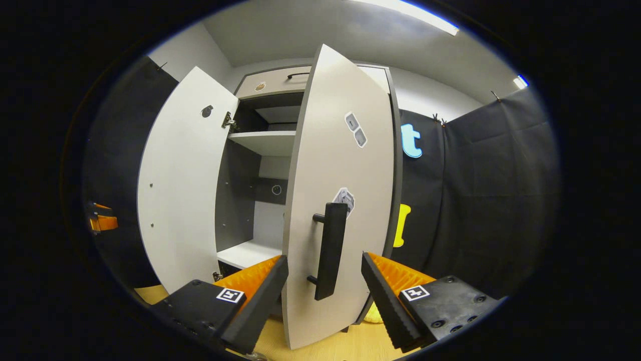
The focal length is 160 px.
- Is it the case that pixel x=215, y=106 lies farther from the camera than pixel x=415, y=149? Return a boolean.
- false
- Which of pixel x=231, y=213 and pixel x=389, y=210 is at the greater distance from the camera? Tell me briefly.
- It would be pixel x=231, y=213.
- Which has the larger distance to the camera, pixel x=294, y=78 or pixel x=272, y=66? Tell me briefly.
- Pixel x=272, y=66 sits farther back.
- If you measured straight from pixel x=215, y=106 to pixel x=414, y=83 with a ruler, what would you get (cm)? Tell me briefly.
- Best guess: 156.6 centimetres.
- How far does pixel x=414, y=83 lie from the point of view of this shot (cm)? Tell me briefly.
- That's 100.4 centimetres.
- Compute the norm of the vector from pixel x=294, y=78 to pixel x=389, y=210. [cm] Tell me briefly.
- Approximately 51.5 centimetres.
